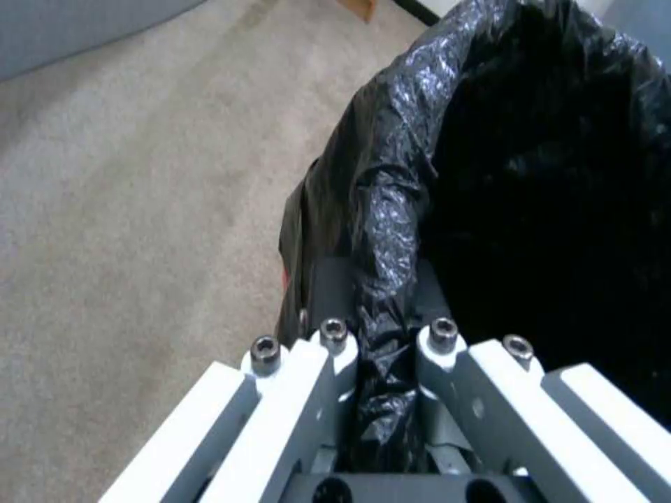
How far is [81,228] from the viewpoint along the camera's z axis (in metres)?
0.456

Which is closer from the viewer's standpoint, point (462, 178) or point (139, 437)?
point (462, 178)

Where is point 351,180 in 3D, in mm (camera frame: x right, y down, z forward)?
(5, -18, 119)

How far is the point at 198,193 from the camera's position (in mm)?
561

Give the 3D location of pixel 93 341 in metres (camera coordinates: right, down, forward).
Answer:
(-0.289, 0.081, 0.400)

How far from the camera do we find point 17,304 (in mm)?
386

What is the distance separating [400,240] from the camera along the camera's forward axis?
0.314 feet

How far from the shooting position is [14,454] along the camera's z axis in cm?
32.8

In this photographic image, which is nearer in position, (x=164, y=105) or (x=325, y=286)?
(x=325, y=286)

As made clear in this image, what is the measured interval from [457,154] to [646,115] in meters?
0.084

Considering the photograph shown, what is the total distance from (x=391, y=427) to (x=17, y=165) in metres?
0.601

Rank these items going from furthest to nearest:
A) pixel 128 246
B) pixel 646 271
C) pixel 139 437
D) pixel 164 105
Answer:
1. pixel 164 105
2. pixel 128 246
3. pixel 139 437
4. pixel 646 271

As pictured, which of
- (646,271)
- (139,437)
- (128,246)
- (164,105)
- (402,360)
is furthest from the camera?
(164,105)

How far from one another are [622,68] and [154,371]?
468mm

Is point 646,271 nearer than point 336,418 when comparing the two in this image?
No

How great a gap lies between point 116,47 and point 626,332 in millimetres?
809

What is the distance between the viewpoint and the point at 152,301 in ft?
1.473

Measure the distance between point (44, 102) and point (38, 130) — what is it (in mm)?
49

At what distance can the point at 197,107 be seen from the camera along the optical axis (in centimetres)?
65.6

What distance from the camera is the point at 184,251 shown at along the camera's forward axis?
1.649 ft

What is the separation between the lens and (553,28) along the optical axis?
0.145 m

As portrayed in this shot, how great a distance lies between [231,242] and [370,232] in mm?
480

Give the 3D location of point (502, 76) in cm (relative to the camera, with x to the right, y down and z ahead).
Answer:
(7.5, -6.0, 15.5)
